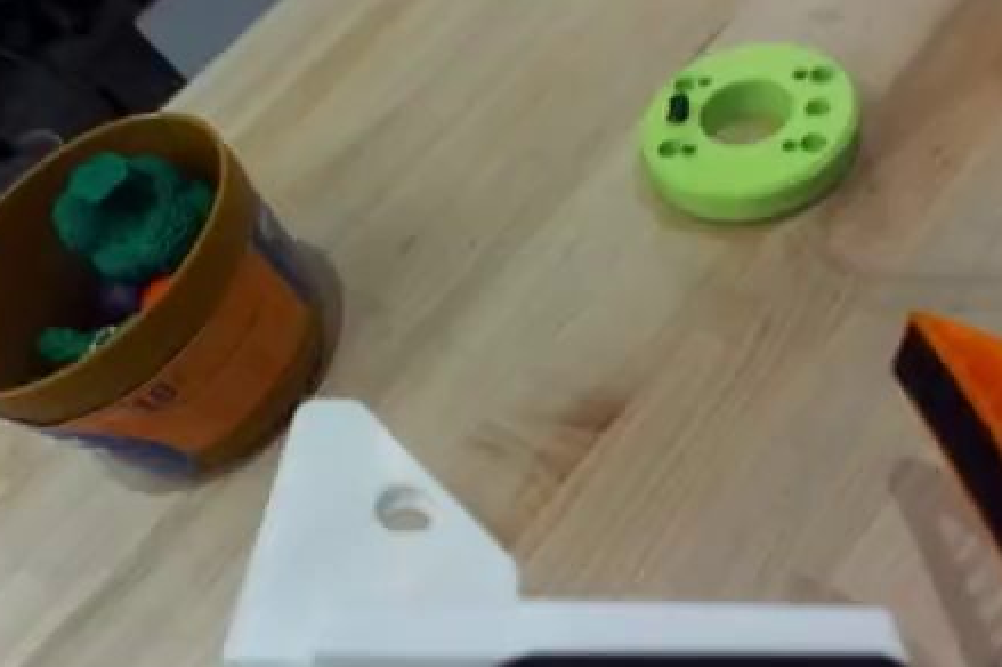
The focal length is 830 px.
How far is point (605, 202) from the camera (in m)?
0.38
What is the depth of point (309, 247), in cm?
43.3
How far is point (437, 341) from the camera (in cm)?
36.8
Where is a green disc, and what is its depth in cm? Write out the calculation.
Pixel: (752, 119)
Endpoints: (642, 132), (857, 132)
Size in pixels = 857 - 642 = 215 px
Physical size ≈ 8.7 cm
Depth = focal length * physical size / size in pixels = 830 * 8.7 / 215 = 33.6 cm
